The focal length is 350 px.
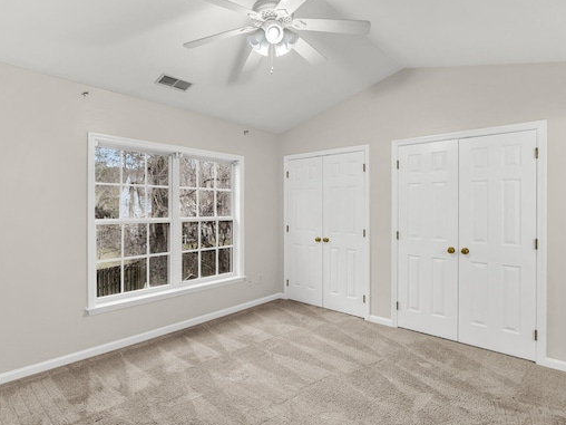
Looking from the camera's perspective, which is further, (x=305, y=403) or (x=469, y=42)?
(x=469, y=42)

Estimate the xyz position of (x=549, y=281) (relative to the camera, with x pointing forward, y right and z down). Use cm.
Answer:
(302, 227, 59)

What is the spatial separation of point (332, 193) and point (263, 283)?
61.7 inches

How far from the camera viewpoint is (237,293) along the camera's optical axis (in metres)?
4.42

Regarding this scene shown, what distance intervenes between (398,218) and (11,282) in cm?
363

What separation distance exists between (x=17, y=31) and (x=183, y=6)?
1.15 metres

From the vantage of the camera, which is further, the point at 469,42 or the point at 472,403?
the point at 469,42

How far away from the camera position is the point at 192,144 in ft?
12.7

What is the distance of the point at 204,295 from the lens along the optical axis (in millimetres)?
4019

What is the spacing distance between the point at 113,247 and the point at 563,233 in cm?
402

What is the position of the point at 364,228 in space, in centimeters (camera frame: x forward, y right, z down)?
(413, 96, 19)

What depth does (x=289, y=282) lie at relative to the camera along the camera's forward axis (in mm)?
4936

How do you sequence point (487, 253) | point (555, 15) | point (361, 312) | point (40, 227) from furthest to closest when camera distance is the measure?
point (361, 312), point (487, 253), point (40, 227), point (555, 15)

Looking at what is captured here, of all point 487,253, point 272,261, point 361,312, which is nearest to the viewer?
point 487,253

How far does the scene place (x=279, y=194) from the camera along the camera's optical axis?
16.4ft

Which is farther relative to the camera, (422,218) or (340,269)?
(340,269)

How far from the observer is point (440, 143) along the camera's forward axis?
3.58 m

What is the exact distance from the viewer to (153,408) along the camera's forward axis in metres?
2.29

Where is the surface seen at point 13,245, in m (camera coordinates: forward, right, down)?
(2.63, -2.10, 0.26)

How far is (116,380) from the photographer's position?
2637mm

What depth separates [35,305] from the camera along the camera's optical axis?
2737 millimetres

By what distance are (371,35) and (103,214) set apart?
2.96 meters

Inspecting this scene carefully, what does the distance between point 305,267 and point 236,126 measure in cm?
208
